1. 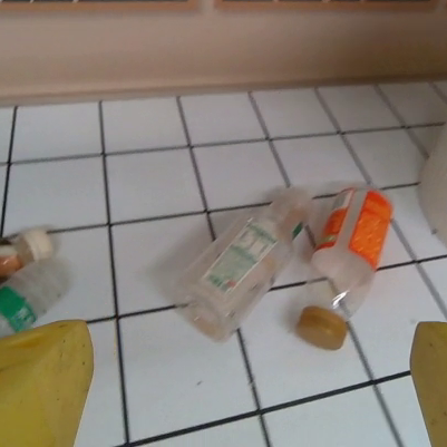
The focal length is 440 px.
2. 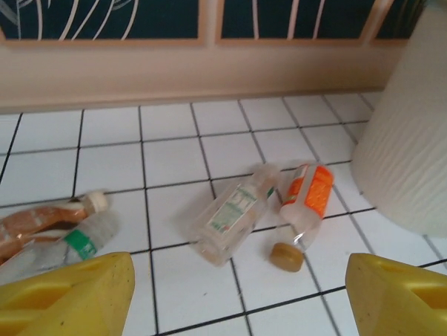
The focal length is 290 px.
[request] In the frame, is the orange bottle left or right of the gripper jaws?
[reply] Right.
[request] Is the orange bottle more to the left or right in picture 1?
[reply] Right.
